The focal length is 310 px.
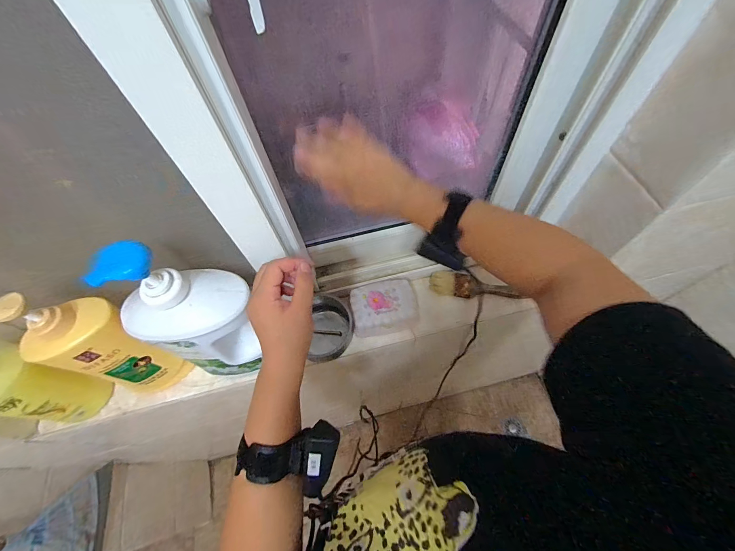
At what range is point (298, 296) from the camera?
301 millimetres

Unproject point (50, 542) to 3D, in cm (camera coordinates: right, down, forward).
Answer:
(-69.3, 58.3, 68.1)

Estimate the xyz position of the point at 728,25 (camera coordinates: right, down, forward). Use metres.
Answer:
(0.301, -0.209, 0.259)

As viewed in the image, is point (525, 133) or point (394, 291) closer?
point (525, 133)

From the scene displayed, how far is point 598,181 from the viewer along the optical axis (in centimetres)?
41.4

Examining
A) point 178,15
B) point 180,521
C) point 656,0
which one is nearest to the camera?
point 178,15

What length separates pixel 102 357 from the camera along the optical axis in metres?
0.375

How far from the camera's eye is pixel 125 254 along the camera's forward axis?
0.925ft

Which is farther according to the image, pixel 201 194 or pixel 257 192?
pixel 257 192

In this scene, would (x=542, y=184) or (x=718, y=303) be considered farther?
(x=718, y=303)

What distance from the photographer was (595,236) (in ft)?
1.426

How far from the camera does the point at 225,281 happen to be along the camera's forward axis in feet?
1.174

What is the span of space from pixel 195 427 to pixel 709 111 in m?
1.464

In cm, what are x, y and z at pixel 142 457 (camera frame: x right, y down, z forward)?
(-69.4, 56.1, 96.2)

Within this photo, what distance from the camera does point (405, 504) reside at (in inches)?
10.50

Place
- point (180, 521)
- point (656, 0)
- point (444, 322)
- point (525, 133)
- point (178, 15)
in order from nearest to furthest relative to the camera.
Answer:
1. point (178, 15)
2. point (656, 0)
3. point (525, 133)
4. point (444, 322)
5. point (180, 521)

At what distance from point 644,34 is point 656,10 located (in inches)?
0.75

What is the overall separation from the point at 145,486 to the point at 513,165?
132.0cm

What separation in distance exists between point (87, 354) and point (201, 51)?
352 mm

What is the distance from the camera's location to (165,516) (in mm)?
1027

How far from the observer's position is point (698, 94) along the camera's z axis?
0.292 metres

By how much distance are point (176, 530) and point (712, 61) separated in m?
1.621

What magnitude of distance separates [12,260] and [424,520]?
663 mm
